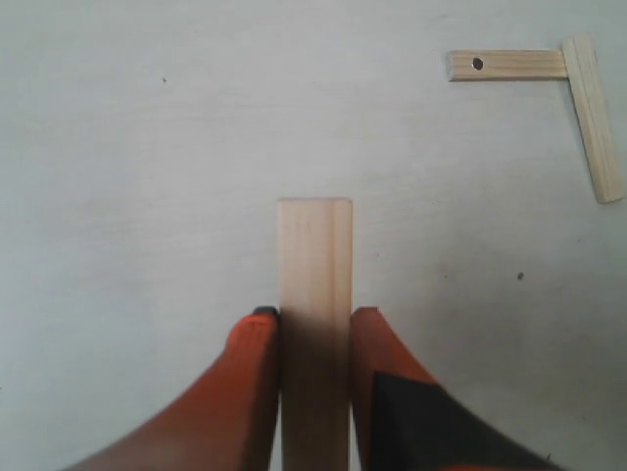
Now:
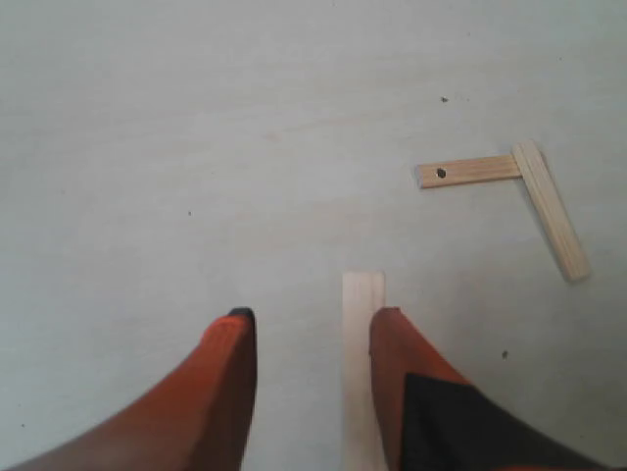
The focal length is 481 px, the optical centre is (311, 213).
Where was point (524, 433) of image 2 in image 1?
on the gripper
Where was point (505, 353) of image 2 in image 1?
[520, 275]
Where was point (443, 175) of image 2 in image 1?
[479, 66]
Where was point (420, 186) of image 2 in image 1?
[451, 78]
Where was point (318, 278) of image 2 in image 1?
[320, 175]
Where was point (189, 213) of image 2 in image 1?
[169, 80]
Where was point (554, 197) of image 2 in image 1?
[601, 107]
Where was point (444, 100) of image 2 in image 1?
out of view
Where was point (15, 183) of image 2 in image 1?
out of view
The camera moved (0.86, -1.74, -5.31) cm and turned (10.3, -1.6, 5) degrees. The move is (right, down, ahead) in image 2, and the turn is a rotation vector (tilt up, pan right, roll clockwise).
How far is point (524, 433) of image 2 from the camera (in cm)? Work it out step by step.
In image 1: it moves with the camera, so can't triangulate
Estimated depth ≈ 6.9 cm
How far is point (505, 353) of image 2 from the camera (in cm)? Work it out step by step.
In image 1: (520, 275)
Lens distortion: small
Corrected for the turn = (520, 275) rotated by (-10.3, 1.6, -5) degrees = (553, 347)
Parallax in x = 553 - 505 = 48 px
Pixels from centre = 553 - 311 = 242 px
Depth = (focal length × move right - pixels from centre × move ahead) / parallax = (481 × 0.86 - 242 × (-5.31)) / 48 = (413.66 - (-1285.02)) / 48 = 1698.68 / 48 = 35.4 cm
